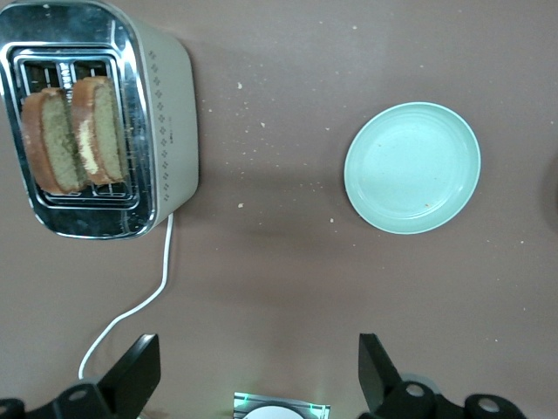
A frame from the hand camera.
Prompt: Is the toaster at (57, 43) closer to the image's left edge than to its right edge?
Response: yes

Prompt: Is the strip of image to the left of the bread slice at (49, 141) wider than the strip to its right?
Response: no

